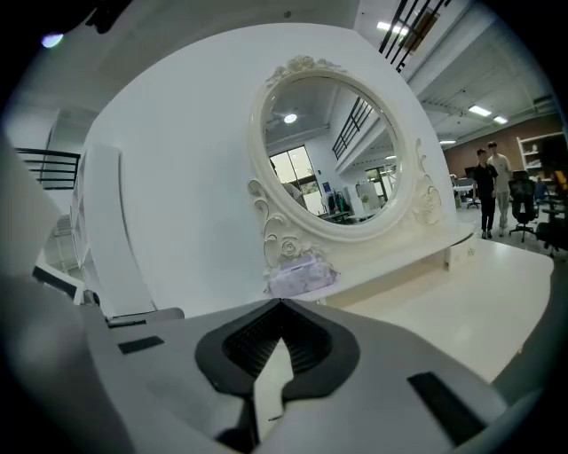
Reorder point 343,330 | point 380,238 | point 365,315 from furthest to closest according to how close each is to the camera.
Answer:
point 380,238 > point 365,315 > point 343,330

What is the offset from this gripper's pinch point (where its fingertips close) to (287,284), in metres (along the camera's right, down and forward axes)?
(0.014, 0.065, 0.188)

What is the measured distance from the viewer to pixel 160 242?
50.3cm

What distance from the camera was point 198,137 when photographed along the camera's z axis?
41.3 cm

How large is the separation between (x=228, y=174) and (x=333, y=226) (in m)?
0.386

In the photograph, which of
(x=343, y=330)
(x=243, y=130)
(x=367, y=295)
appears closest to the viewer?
(x=343, y=330)

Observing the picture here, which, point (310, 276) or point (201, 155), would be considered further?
point (201, 155)

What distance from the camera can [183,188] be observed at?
451 millimetres

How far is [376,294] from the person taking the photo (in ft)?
1.011

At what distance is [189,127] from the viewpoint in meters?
0.409

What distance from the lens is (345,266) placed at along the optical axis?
38.2 centimetres

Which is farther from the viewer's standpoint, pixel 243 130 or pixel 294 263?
pixel 243 130

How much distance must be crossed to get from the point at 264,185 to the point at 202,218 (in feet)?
0.914

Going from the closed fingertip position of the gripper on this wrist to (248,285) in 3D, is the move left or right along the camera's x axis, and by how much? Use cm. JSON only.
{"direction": "left", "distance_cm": 12.4}

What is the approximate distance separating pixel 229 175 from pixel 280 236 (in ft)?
0.916

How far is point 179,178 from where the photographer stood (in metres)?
0.446

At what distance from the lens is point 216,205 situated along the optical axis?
0.447m

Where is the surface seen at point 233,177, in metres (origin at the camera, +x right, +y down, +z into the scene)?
(-0.172, -0.189, 0.427)

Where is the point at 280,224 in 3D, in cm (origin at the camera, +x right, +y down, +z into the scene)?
(-1.2, -2.3, 39.5)

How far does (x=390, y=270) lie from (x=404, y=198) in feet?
0.819

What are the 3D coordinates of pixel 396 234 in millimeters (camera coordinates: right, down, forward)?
(355, 6, 353)

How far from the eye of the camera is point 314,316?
7.7cm

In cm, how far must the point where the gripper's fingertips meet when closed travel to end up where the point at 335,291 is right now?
22.5

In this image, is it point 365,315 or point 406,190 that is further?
point 406,190

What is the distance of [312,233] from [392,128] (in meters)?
0.477

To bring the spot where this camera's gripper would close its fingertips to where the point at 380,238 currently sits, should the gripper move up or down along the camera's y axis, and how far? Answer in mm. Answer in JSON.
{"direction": "up", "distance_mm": 36}

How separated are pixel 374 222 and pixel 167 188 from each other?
2.623 ft
